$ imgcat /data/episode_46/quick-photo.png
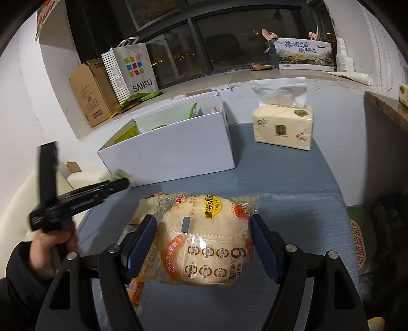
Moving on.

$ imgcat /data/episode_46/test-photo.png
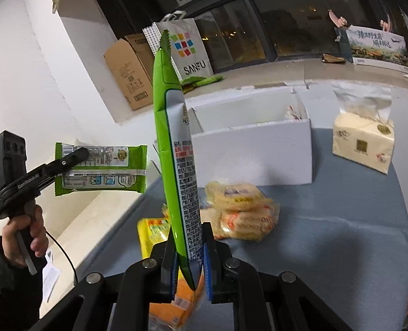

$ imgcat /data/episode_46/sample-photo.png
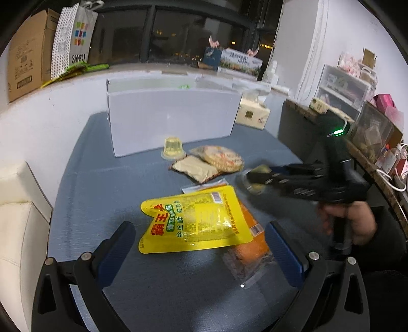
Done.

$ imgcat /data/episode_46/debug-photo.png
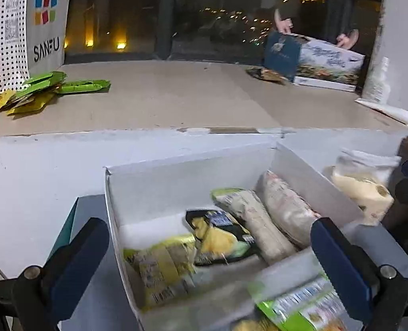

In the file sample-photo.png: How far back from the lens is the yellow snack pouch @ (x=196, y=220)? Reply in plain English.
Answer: About 16.8 cm.
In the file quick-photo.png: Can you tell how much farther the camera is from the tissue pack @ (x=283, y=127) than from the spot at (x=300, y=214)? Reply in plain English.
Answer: My estimate is 9.0 cm.
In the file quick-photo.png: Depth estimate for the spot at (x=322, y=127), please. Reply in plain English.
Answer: The camera is 36.9 cm from the spot at (x=322, y=127).
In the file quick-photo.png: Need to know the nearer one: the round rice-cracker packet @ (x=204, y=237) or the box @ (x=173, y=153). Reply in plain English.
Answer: Closer: the round rice-cracker packet
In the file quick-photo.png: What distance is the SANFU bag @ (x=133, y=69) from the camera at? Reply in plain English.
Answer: About 71.7 cm from the camera.
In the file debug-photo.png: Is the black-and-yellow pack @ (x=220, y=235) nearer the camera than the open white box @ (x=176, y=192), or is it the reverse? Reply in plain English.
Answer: The closer one is the black-and-yellow pack.
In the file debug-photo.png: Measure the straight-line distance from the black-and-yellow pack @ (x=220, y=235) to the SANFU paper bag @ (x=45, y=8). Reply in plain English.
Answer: My estimate is 73.1 cm.
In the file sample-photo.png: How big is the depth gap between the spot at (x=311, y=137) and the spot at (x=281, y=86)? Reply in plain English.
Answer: Close to 29.0 cm.
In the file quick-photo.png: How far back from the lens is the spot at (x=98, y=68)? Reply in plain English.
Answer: It's about 57.2 cm away.
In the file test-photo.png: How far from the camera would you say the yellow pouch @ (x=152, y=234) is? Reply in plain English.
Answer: Approximately 25.9 cm.
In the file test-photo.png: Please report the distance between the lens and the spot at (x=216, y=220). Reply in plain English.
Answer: 26.3 cm.
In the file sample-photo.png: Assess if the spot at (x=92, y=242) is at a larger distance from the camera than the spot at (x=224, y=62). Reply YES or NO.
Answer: NO
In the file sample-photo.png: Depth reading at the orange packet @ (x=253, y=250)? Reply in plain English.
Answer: Approximately 16.6 cm.
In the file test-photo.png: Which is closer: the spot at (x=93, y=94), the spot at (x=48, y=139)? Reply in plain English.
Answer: The spot at (x=93, y=94) is the nearer one.
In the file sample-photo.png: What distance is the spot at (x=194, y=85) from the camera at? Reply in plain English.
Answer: The depth is 44.5 cm.
